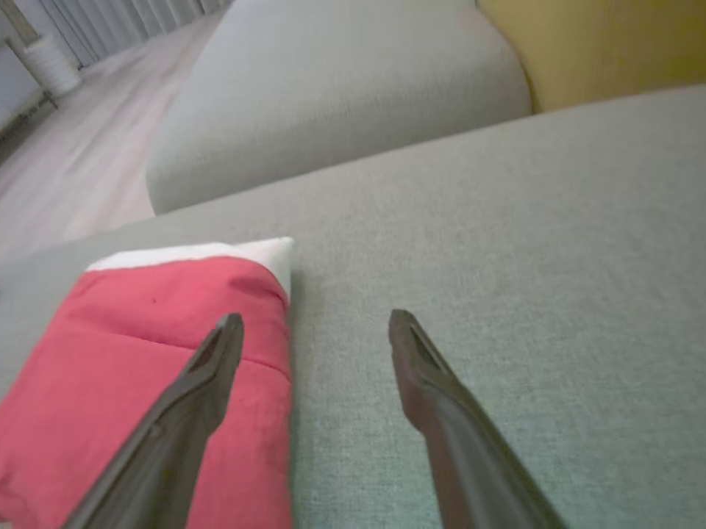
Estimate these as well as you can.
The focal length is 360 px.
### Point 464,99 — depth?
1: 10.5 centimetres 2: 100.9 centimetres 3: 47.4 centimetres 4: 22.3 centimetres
3

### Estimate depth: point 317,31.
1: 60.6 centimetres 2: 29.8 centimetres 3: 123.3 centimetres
1

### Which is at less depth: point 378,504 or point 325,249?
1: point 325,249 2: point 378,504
2

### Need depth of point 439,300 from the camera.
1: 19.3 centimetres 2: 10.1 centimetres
1

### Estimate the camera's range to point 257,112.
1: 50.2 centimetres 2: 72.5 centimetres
1

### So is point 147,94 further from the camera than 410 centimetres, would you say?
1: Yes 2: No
2

